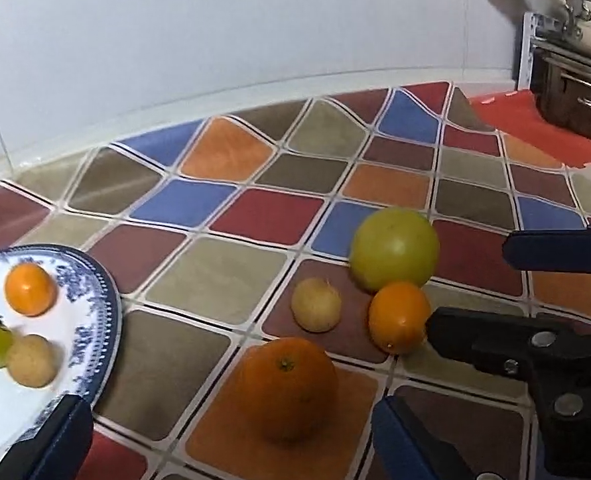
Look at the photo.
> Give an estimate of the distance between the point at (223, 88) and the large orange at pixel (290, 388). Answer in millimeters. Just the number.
332
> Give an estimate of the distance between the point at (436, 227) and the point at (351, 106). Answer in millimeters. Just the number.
198
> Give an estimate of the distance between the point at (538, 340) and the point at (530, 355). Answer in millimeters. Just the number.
5
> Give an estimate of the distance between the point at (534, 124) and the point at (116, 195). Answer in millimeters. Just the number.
557
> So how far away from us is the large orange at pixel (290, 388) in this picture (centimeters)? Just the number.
14.4
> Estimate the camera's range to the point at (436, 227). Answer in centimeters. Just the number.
28.8
